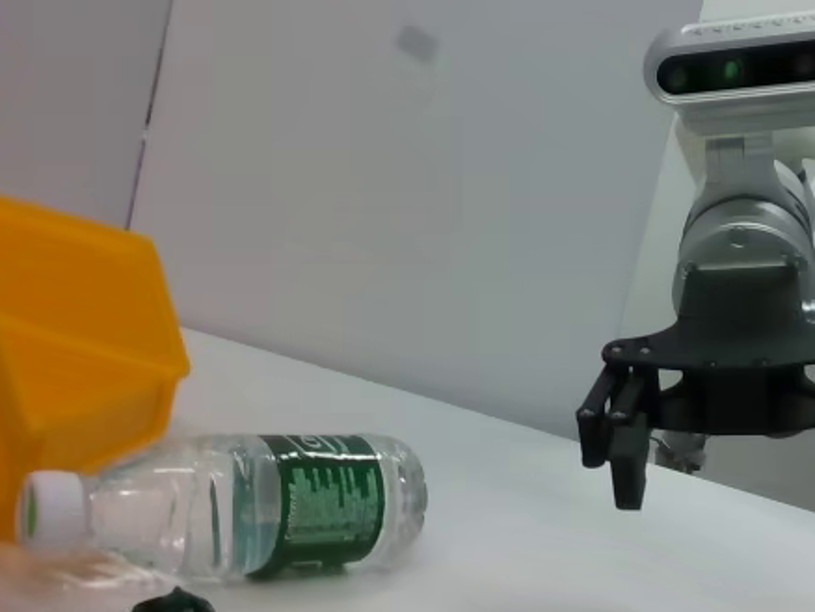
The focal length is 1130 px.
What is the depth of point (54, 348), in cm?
58.3
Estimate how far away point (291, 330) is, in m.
0.907
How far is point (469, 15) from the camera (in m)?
0.865
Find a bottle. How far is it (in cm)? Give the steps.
Pixel: (214, 506)
Edge pixels: (19, 507), (425, 507)
Size in pixels = 425 − 19 = 406 px
Actual size ≈ 18.3 cm
Distance from the camera = focal length × actual size / size in pixels = 1130 × 18.3 / 406 = 50.9 cm
